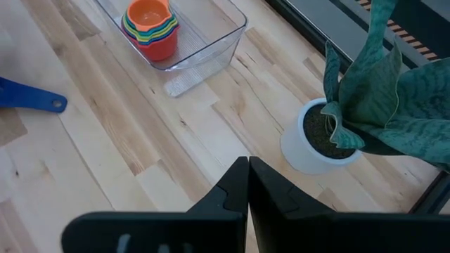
The gap from the gripper tips to the green plant seen at (387,107) is around 0.152m.
The axial distance from the jaws to the white pot seen at (306,160) is 0.181m.
The white pot seen at (306,160) lies to the gripper's right.
